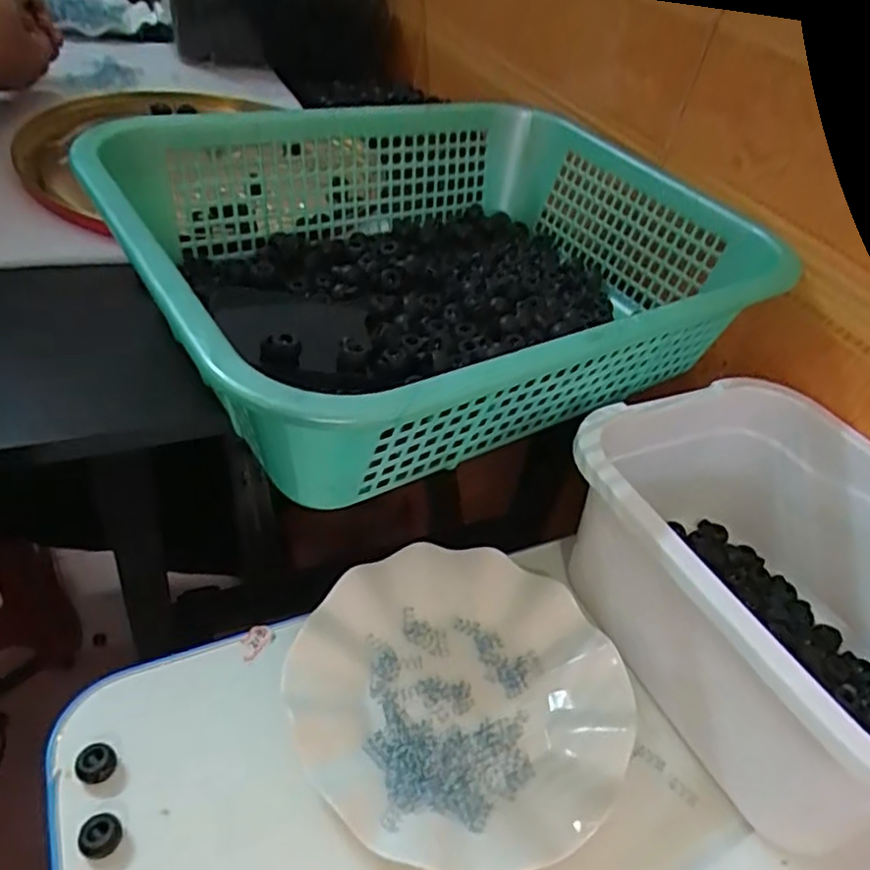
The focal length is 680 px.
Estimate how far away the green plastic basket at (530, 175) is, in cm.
43.8
